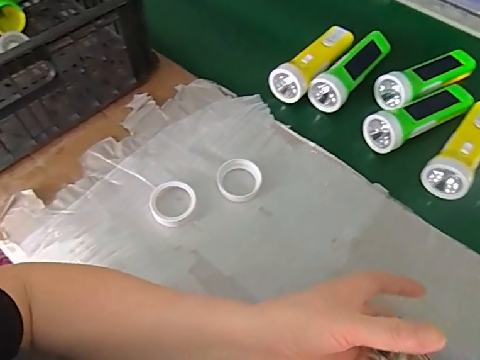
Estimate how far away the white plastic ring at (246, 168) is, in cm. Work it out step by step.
Opposite edges: (216, 180), (262, 180)
Physical size: about 5.7 cm
Size in the image = 262 - 216 = 46 px
Focal length: about 390 px
Distance from the camera = focal length * physical size / size in the image = 390 * 5.7 / 46 = 48.3 cm
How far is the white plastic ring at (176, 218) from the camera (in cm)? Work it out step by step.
Opposite edges: (148, 204), (196, 204)
Physical size: about 5.6 cm
Size in the image = 196 - 148 = 48 px
Distance from the camera = focal length * physical size / size in the image = 390 * 5.6 / 48 = 45.5 cm
